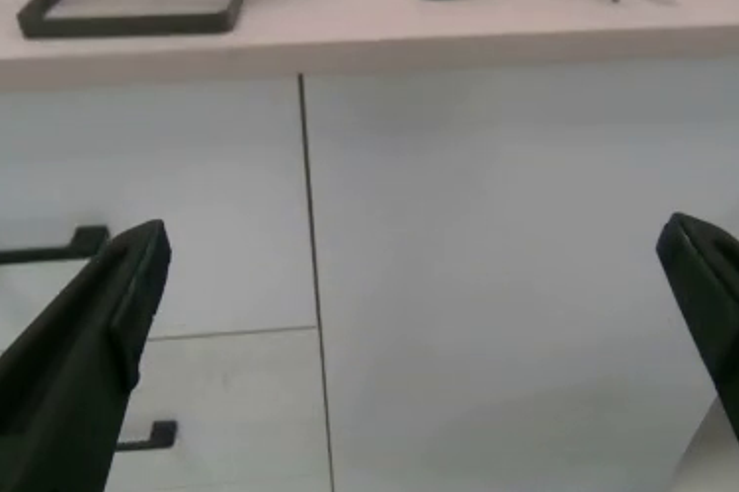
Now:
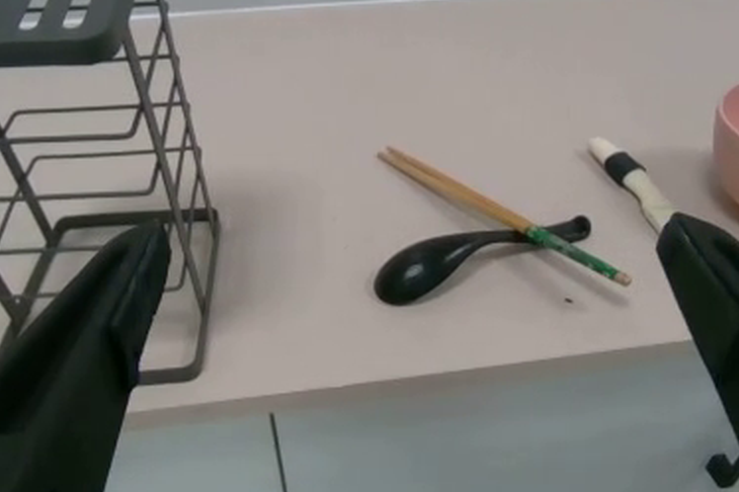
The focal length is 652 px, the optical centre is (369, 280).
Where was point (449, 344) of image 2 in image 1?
[488, 19]
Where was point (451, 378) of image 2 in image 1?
[490, 40]
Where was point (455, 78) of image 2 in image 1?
out of view
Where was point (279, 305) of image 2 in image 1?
out of view
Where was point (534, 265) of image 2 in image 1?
out of view
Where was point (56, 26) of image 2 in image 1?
out of view
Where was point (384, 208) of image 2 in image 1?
out of view
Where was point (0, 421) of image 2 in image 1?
on the gripper
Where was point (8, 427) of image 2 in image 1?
on the gripper
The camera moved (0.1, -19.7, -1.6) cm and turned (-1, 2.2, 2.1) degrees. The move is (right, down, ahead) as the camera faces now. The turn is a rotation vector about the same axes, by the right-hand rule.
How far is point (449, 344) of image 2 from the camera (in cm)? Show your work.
Match in image 1: (488, 19)
Lens distortion: small
Without the rotation = (488, 19) rotated by (1, -2.2, -2.1) degrees = (453, 4)
Parallax in y = 4 − 344 = -340 px
Pixels from centre = 4 − 280 = -276 px
Depth = (focal length × move down − pixels from centre × move ahead) / parallax = (652 × (-19.7) − (-276) × (-1.6)) / (-340) = (-12844.4 − 441.6) / (-340) = -13286 / (-340) = 39.1 cm
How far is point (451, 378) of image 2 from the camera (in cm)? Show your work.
Match in image 1: (490, 40)
Lens distortion: small
Without the rotation = (490, 40) rotated by (1, -2.2, -2.1) degrees = (456, 25)
Parallax in y = 25 − 378 = -353 px
Pixels from centre = 25 − 280 = -255 px
Depth = (focal length × move down − pixels from centre × move ahead) / parallax = (652 × (-19.7) − (-255) × (-1.6)) / (-353) = (-12844.4 − 408) / (-353) = -13252.4 / (-353) = 37.5 cm
